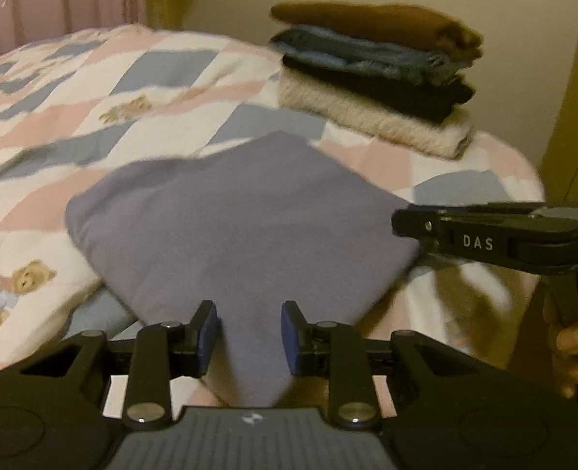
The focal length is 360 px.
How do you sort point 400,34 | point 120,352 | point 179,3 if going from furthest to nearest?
point 179,3 > point 400,34 > point 120,352

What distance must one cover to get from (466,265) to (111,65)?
2.048ft

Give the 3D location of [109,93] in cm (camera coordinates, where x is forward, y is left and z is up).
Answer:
(50.1, 28.8, 23.0)

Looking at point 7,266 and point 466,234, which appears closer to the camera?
point 466,234

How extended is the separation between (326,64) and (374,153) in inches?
5.39

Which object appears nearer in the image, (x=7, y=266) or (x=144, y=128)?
(x=7, y=266)

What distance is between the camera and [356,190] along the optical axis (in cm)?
28.2

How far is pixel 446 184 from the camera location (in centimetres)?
33.1

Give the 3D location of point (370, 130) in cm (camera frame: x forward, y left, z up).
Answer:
(45.3, -10.9, 13.6)

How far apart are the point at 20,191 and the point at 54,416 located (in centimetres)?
32.4

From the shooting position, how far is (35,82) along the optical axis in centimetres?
58.1

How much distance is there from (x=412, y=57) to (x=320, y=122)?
157 mm

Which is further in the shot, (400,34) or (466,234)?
(400,34)

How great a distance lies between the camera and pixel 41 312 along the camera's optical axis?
0.187m

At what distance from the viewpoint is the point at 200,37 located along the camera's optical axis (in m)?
0.664

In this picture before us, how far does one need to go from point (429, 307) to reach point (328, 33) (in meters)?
0.372

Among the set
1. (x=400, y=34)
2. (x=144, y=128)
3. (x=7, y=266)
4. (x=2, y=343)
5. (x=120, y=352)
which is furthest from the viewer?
(x=144, y=128)

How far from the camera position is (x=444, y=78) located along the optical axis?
0.388 meters

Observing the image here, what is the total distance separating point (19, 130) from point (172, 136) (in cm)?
26.7

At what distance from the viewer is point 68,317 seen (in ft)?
0.654

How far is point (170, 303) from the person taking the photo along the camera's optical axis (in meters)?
0.179

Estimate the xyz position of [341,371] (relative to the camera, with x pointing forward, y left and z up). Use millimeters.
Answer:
(78, -12, -31)

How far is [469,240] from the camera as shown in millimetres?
165
